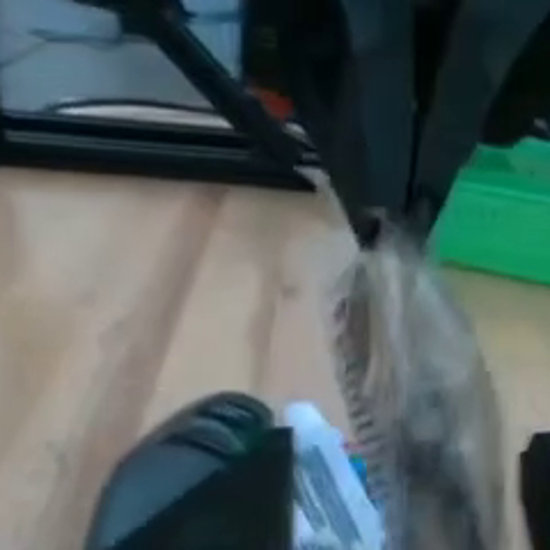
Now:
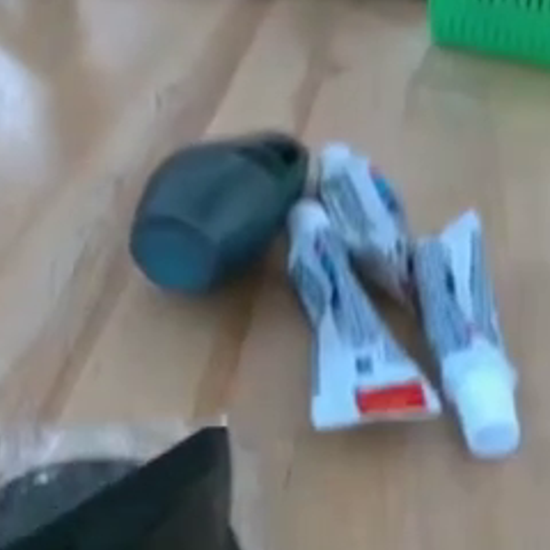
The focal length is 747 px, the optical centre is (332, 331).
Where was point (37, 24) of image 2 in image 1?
out of view
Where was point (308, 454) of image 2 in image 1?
out of view
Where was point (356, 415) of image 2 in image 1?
out of view
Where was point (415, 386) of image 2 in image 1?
out of view
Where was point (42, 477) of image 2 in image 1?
out of view
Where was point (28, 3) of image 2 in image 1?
out of view
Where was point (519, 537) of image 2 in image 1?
out of view
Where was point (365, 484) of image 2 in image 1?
out of view
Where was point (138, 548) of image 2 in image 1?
on the gripper
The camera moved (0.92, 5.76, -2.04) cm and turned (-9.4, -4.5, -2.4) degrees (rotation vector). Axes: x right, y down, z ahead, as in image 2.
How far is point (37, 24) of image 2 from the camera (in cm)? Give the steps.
In image 1: out of view, so can't triangulate
Depth by eye ≈ 43.5 cm
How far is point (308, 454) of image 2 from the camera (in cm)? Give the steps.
In image 1: out of view, so can't triangulate
Depth by eye ≈ 21.1 cm
